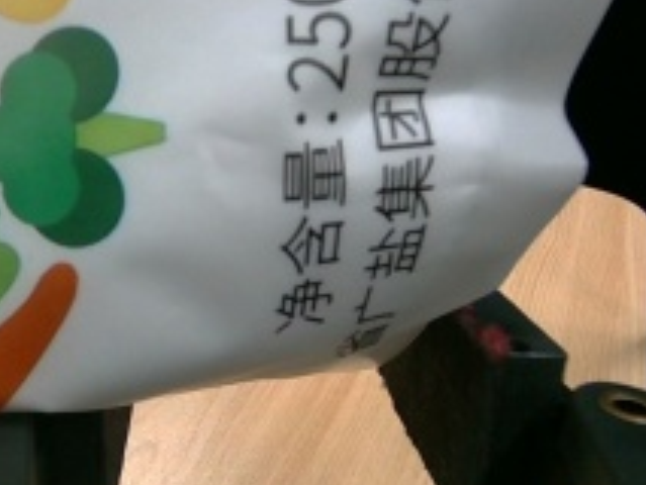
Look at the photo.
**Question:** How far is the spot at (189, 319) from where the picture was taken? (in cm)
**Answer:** Seen from the camera, the spot at (189, 319) lies at a depth of 6.0cm.

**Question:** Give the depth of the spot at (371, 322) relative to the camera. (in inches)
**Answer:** Relative to the camera, the spot at (371, 322) sits at a depth of 2.6in.

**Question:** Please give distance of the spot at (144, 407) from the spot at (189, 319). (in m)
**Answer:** The 3D distance between the spot at (144, 407) and the spot at (189, 319) comes to 0.159m.

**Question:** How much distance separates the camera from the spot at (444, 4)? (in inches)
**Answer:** Looking through the camera, the spot at (444, 4) is about 2.3in away.

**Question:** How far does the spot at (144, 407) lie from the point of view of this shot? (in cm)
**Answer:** Along the camera's viewing axis, the spot at (144, 407) is 20.5cm out.

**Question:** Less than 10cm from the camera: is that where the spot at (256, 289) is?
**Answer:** Yes.

